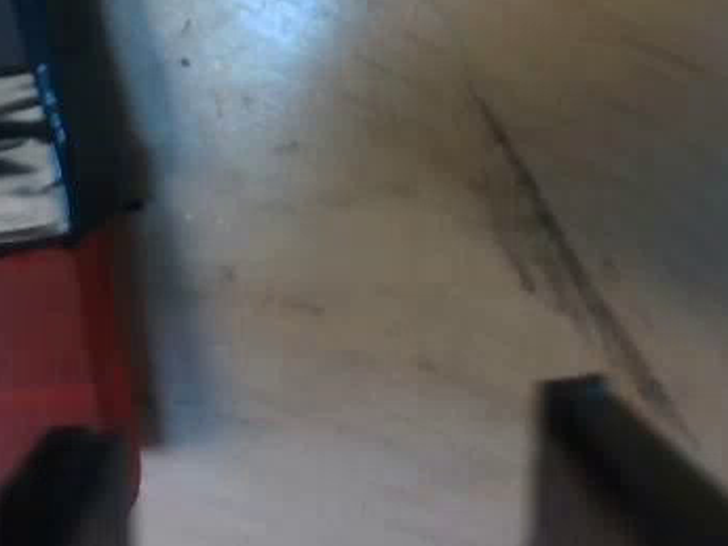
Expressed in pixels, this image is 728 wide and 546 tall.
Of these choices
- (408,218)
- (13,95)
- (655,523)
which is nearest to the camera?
(655,523)

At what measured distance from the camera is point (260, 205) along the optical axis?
21.3 cm

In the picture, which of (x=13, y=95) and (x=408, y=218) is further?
(x=408, y=218)

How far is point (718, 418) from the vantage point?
21.8cm

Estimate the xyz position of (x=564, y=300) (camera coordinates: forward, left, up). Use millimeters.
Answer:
(214, -33, -4)

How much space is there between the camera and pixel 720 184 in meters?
0.207

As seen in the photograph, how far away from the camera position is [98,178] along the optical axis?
0.639 feet

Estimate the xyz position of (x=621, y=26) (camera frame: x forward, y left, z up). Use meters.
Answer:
(0.201, -0.040, 0.038)

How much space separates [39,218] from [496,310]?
76mm

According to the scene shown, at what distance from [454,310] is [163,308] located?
0.162ft

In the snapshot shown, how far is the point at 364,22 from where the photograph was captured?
20.3 cm

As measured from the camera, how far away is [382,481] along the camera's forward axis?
225 mm

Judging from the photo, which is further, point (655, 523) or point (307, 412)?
point (307, 412)

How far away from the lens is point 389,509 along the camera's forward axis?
226 millimetres

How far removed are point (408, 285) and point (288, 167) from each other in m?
0.028

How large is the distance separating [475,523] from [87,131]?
0.311ft

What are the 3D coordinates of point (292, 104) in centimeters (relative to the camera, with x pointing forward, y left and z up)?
(20.8, 1.2, 2.7)

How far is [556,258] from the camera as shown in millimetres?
212

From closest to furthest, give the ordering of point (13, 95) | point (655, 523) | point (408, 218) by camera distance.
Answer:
point (655, 523) → point (13, 95) → point (408, 218)

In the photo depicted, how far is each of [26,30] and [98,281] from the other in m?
0.040

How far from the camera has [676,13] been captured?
200 millimetres

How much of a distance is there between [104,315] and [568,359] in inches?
3.01
